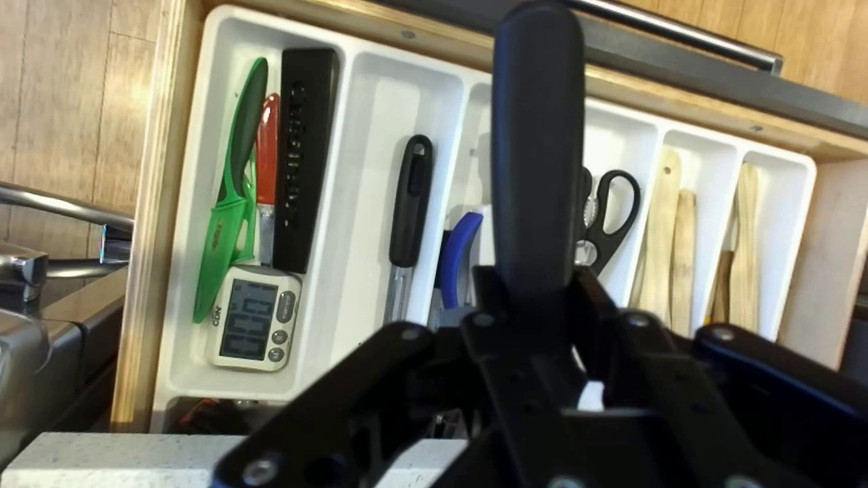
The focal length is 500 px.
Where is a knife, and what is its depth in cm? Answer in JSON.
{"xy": [233, 211], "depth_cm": 38.3}
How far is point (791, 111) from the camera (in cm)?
40.1
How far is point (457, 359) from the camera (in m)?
0.118
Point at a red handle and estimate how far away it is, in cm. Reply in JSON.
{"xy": [266, 136], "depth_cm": 39.1}
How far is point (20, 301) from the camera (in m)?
0.352
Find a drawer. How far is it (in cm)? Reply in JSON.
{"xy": [715, 131], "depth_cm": 46.3}
